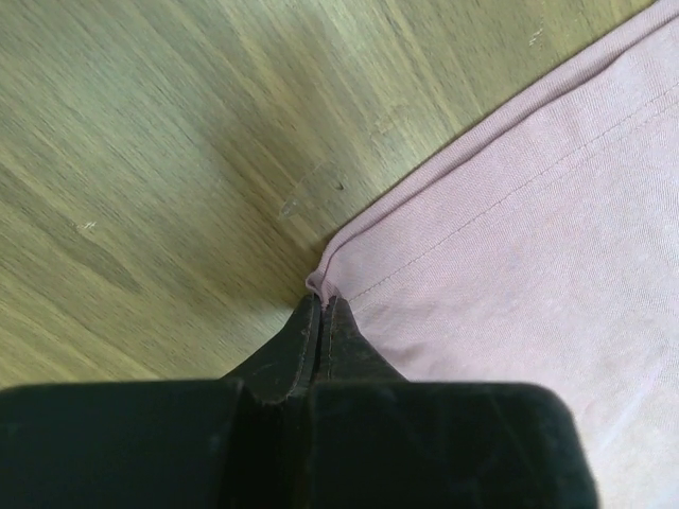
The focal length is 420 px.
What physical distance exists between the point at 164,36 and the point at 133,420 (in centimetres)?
10.9

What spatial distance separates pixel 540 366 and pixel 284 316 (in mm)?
116

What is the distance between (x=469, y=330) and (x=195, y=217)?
0.367 ft

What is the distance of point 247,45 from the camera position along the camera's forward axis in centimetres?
11.3

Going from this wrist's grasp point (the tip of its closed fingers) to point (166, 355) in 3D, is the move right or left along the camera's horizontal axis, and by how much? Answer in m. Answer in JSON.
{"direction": "left", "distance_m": 0.058}

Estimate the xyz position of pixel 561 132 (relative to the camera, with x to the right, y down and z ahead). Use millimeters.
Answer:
(73, -43, 138)

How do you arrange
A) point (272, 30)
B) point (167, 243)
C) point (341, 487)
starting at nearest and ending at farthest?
1. point (341, 487)
2. point (272, 30)
3. point (167, 243)

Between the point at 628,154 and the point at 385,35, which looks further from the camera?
the point at 628,154

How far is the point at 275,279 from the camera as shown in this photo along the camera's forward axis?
0.144 m

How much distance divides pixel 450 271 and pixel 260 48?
9.7 centimetres

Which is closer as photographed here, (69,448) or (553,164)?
(69,448)

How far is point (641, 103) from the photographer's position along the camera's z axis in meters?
0.138

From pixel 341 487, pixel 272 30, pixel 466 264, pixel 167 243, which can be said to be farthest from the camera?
pixel 466 264

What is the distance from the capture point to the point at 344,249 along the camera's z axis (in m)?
0.143

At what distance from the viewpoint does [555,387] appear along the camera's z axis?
190 mm

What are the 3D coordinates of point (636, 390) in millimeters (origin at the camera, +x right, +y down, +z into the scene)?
(143, 63, 200)

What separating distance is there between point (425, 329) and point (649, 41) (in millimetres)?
120

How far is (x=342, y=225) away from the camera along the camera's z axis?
0.140 m

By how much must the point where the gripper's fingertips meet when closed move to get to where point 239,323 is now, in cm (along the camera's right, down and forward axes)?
(-3.1, 0.7, 0.0)

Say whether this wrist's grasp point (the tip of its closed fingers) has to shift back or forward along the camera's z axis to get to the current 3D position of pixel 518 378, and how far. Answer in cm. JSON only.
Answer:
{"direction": "forward", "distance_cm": 3.4}

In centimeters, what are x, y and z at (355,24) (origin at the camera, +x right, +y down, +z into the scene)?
(0.4, -6.6, 11.5)

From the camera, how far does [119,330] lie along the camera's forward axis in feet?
0.468

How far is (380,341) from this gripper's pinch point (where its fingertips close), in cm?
2.8

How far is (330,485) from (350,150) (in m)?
0.112

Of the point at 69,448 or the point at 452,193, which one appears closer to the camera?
the point at 69,448

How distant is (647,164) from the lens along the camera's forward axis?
148 millimetres

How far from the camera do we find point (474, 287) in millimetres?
158
